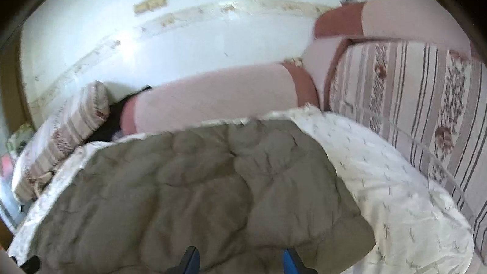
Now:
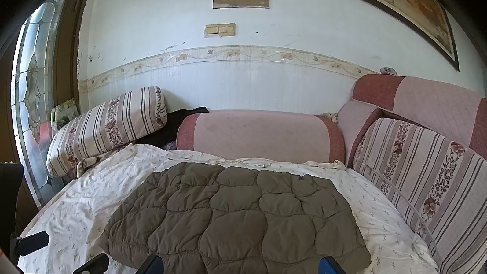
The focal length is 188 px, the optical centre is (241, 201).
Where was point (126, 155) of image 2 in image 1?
[76, 159]
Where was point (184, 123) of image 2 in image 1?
[126, 107]
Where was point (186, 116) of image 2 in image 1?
[128, 100]
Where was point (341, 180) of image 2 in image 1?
[315, 125]
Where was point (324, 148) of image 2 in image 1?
[289, 93]
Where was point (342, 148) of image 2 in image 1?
[313, 91]
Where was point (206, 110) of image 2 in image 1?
[149, 87]
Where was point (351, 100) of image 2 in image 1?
[314, 40]
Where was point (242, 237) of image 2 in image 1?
[117, 234]
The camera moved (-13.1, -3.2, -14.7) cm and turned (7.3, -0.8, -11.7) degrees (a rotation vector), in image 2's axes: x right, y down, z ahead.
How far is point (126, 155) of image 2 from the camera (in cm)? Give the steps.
Match in image 1: (76, 159)
Lens distortion: too large to triangulate
Depth ≈ 77.9 cm
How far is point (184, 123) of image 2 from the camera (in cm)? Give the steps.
Match in image 1: (126, 107)
Lens distortion: too large to triangulate
Depth ≈ 84.9 cm
